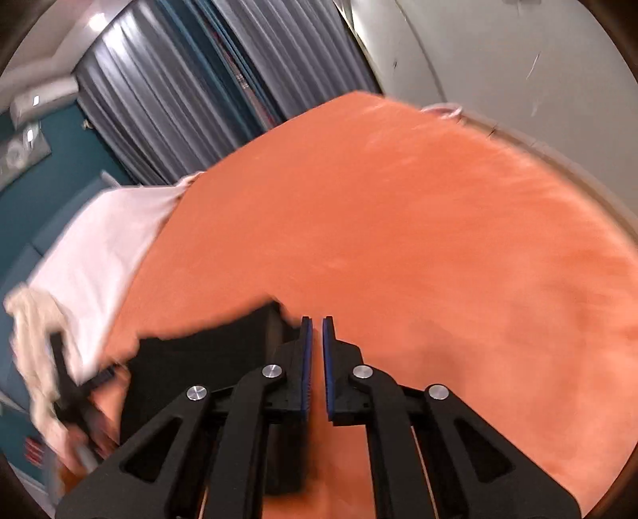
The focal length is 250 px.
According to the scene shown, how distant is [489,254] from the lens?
0.193 m

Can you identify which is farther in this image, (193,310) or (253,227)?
(253,227)

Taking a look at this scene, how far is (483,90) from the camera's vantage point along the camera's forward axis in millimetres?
1048

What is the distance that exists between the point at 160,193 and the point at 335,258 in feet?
4.121

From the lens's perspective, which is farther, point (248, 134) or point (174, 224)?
point (248, 134)

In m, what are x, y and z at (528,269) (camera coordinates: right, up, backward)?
(0.191, -0.008, -0.161)

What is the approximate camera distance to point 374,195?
340 mm

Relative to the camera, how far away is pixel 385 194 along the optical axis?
0.329m

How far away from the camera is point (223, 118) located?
5.381ft

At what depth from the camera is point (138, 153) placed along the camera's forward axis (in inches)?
67.78

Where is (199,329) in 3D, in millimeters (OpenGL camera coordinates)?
(-169, -99, -317)

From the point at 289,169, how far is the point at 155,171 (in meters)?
2.048

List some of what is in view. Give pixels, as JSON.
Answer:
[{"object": "pants", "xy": [207, 359]}]

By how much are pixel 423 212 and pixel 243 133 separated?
1908 millimetres

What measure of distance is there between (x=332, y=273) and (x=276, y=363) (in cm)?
19.2

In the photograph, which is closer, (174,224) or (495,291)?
(495,291)

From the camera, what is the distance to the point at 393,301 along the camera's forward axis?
21.5cm

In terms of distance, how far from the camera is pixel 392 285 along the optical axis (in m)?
0.227
